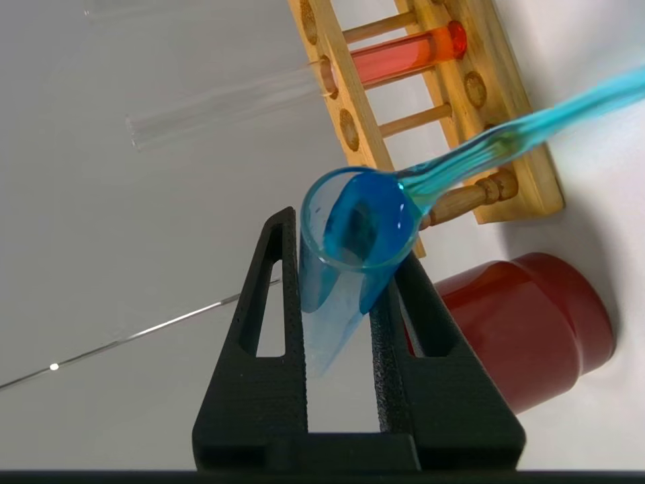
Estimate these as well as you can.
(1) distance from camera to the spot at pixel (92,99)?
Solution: 394mm.
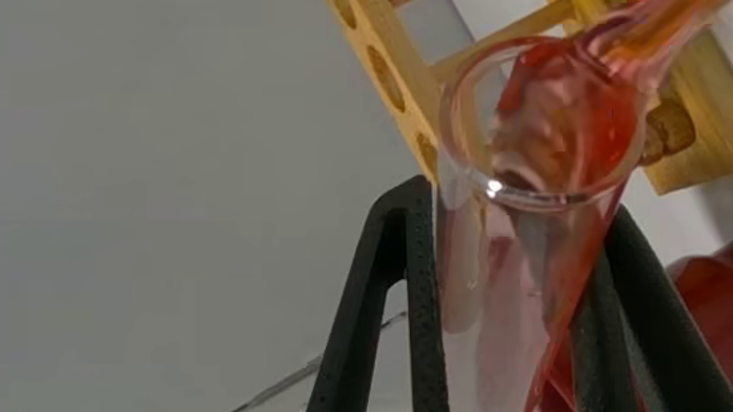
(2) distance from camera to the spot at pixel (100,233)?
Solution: 459mm.
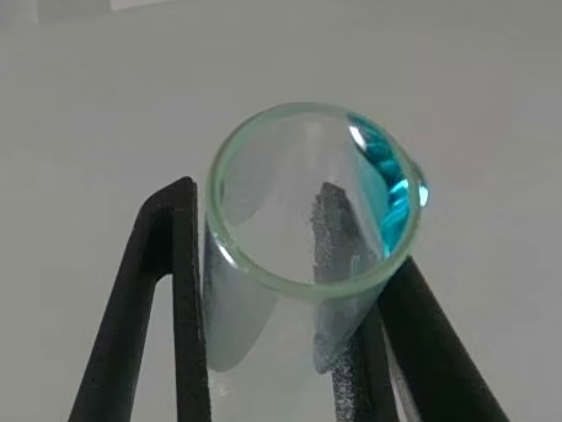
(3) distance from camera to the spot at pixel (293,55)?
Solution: 379mm.
